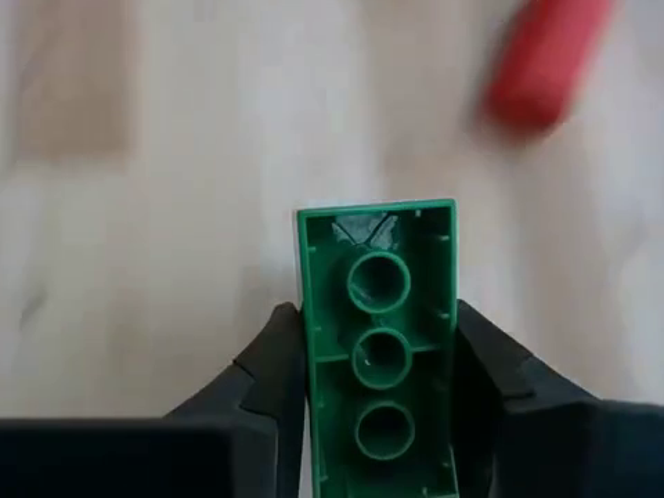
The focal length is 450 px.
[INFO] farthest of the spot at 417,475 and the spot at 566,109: The spot at 566,109.
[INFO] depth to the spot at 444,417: 7.8 centimeters.
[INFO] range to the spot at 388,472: 9.1 centimeters.
